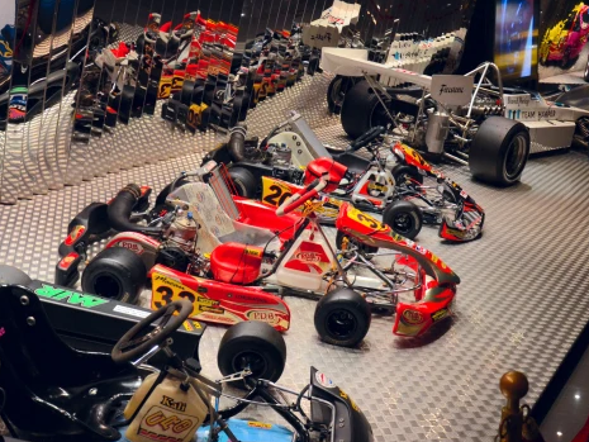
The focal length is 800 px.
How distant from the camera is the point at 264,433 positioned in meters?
3.42

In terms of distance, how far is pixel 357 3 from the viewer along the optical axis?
11150 millimetres

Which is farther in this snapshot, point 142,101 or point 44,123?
point 142,101

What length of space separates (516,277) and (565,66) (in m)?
16.8

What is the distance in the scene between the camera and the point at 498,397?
4296 millimetres

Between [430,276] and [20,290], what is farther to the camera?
[430,276]

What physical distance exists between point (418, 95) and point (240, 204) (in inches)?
196

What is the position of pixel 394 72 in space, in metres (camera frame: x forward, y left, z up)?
(8.35, -1.03, 1.53)

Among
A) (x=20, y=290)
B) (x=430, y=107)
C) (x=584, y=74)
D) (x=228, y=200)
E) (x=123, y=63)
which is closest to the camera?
(x=20, y=290)

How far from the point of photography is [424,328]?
15.9ft

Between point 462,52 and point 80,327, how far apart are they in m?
12.4

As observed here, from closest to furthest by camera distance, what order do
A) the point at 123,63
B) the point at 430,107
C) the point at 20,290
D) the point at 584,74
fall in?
the point at 20,290 → the point at 123,63 → the point at 430,107 → the point at 584,74

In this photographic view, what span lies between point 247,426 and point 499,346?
2045 mm

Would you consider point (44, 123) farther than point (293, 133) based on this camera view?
No

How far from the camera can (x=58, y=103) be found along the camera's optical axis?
20.5 feet

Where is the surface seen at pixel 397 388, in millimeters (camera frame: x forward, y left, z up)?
(4229, -547, -893)

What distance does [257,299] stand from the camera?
181 inches

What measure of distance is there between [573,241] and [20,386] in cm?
539

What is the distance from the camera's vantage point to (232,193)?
6.37 m

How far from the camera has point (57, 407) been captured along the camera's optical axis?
10.4ft

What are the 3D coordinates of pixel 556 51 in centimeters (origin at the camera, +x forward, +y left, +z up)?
(2033, -655, 423)

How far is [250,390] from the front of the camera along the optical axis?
12.3 feet

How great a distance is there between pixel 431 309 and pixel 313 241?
0.85m
